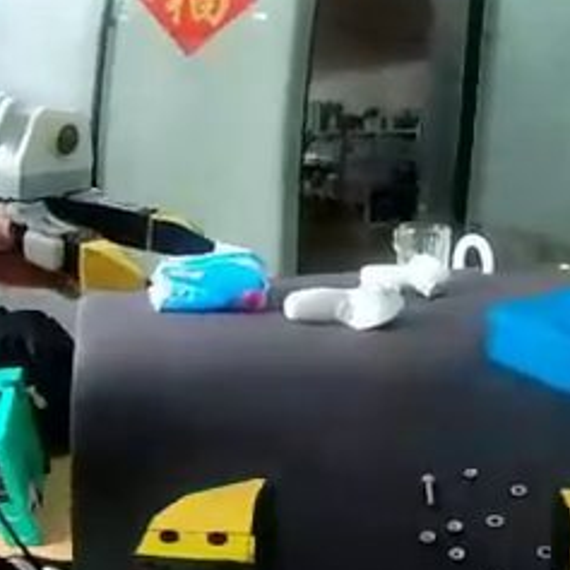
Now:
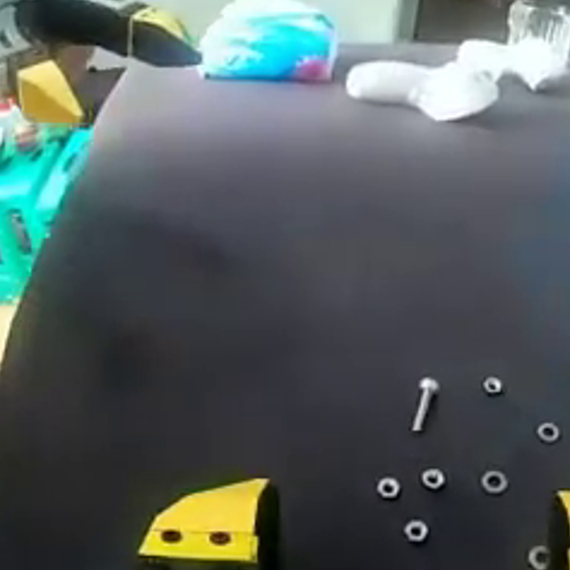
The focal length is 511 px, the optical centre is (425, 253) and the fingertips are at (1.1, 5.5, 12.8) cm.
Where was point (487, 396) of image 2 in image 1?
[468, 479]
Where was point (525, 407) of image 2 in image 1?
[497, 479]
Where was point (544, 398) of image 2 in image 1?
[507, 473]
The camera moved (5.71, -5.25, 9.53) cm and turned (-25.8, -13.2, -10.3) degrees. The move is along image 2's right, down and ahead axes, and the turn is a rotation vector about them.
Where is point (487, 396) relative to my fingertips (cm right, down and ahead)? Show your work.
Match in image 1: (468, 479)
Lens distortion: too large to triangulate
Estimated depth ~ 22.0 cm
Right of the camera ~ 2.7 cm
Down from the camera ~ 6.4 cm
Offset = (right, down, depth) - fingertips = (2.7, 6.4, 22.0) - (1.1, 5.5, 12.8) = (1.6, 0.9, 9.2) cm
If I closed now, would that point be between the fingertips? no
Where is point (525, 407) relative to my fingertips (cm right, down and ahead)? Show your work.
Match in image 1: (497, 479)
Lens distortion: too large to triangulate
Estimated depth ~ 21.7 cm
Right of the camera ~ 4.5 cm
Down from the camera ~ 6.9 cm
Offset = (right, down, depth) - fingertips = (4.5, 6.9, 21.7) - (1.1, 5.5, 12.8) = (3.4, 1.4, 8.9) cm
If I closed now, would that point be between the fingertips? no
